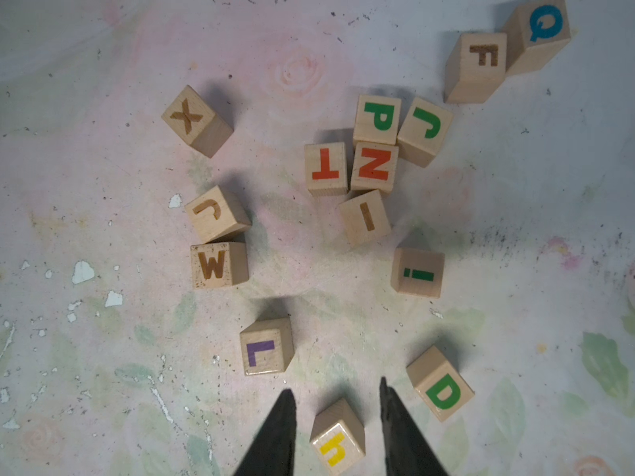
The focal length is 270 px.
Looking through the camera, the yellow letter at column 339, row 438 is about 18.3 cm away.
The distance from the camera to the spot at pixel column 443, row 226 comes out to 20.6 cm.
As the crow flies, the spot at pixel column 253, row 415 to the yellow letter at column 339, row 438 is 7.8 cm.
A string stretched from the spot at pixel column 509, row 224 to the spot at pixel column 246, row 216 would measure 20.7 cm.
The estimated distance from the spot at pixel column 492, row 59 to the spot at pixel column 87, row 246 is 34.7 cm.
